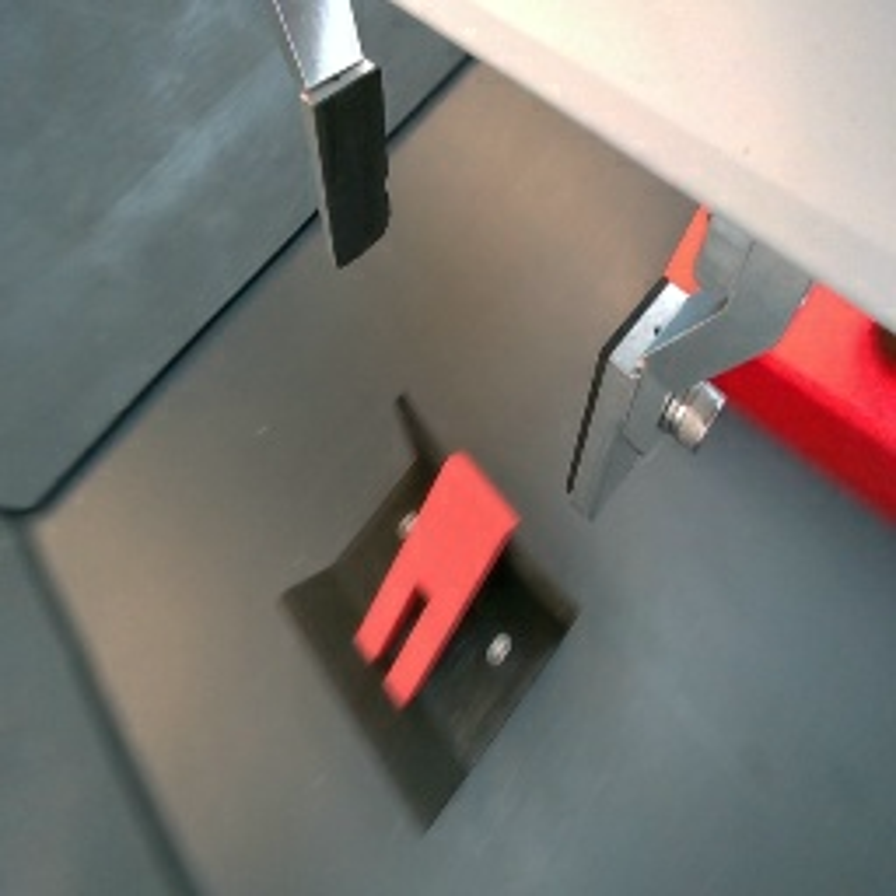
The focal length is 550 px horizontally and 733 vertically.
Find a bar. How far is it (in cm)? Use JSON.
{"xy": [439, 572], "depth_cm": 27.5}
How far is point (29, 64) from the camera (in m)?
0.335
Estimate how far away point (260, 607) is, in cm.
33.9
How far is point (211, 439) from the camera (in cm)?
37.5
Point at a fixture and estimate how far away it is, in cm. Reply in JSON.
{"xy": [481, 687], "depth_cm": 30.4}
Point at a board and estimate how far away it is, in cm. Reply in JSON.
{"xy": [834, 386], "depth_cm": 28.1}
